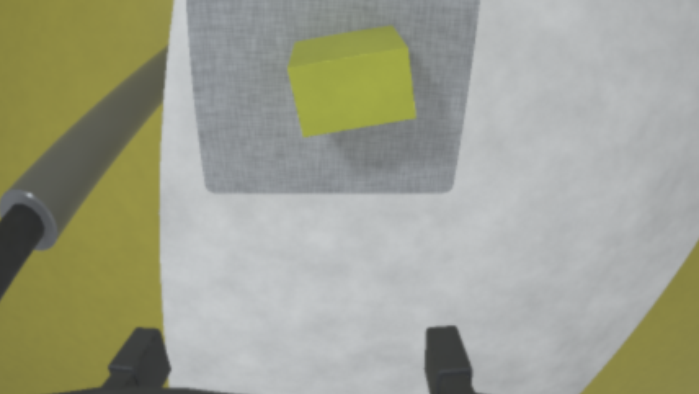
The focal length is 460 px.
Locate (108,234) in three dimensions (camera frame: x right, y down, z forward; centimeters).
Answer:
(-90.8, 14.3, 154.9)

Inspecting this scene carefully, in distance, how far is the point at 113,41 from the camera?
1178 mm

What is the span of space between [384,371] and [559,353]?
0.294 metres

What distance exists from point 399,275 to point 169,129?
12.30 inches

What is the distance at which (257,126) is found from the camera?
0.431 meters

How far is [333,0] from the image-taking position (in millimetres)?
370

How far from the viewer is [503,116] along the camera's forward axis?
43.7 cm

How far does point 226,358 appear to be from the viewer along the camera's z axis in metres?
0.619

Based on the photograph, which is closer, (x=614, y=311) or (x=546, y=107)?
(x=546, y=107)

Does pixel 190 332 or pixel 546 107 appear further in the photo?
pixel 190 332

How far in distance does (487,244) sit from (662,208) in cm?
26.1

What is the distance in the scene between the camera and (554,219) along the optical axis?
512mm

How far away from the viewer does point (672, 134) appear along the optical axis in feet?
1.493

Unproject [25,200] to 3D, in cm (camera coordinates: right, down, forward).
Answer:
(-37.7, 0.5, 43.7)

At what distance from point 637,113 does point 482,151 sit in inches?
7.69

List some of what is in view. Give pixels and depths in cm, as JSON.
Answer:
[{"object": "box", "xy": [351, 80], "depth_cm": 32.3}]

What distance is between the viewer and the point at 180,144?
437 millimetres
